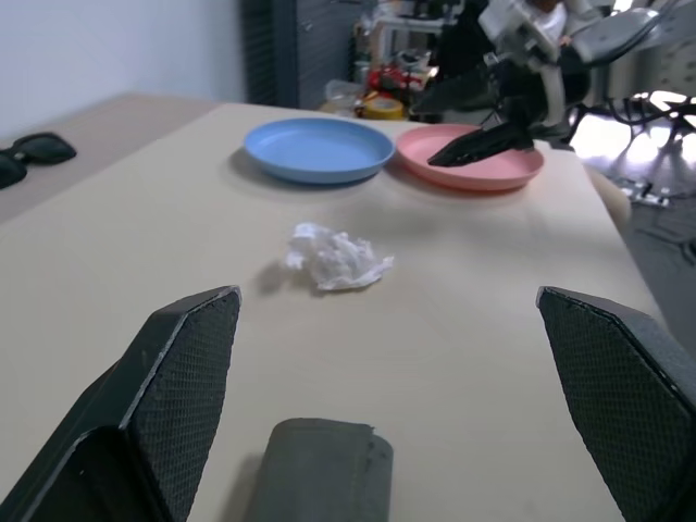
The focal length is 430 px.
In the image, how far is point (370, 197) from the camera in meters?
0.48

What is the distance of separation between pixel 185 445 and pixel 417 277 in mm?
305

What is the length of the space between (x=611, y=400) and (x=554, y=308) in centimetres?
2.6

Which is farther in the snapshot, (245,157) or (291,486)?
(245,157)

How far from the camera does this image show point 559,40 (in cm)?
34.5

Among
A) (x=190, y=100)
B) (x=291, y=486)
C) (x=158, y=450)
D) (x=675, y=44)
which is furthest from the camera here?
(x=190, y=100)

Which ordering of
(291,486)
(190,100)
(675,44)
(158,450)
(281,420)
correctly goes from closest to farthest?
(158,450) → (291,486) → (281,420) → (675,44) → (190,100)

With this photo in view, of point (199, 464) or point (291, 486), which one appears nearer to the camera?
point (199, 464)

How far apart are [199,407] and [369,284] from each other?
0.918 feet

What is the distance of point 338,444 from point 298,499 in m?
0.03

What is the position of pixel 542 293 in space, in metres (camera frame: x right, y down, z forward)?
(0.045, 0.007, 0.101)

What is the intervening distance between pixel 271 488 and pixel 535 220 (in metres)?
0.39

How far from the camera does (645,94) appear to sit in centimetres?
35.8

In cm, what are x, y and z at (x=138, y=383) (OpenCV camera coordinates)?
(-3.0, 1.7, 6.1)

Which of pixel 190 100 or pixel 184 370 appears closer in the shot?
pixel 184 370

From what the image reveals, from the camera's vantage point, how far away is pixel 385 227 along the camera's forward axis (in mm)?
429

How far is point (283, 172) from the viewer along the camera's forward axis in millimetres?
486

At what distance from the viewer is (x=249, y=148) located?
0.53m

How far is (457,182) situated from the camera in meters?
0.50

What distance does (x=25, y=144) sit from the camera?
20.00 inches

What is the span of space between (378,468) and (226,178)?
0.40 meters

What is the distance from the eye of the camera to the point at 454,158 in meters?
0.41

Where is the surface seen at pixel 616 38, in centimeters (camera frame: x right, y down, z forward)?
(21.2, -18.0, 33.8)
